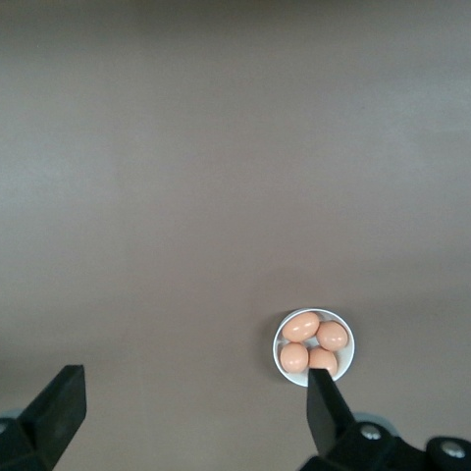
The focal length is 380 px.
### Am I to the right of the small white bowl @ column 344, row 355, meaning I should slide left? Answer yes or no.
No.

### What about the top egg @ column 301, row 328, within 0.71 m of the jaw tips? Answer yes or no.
Yes.

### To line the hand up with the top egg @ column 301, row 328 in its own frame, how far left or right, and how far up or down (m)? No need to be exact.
Right 0.13 m, down 0.12 m.

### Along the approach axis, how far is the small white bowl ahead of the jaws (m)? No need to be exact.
0.37 m.

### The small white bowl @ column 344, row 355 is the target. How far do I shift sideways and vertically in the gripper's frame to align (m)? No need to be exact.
Right 0.19 m, down 0.16 m.

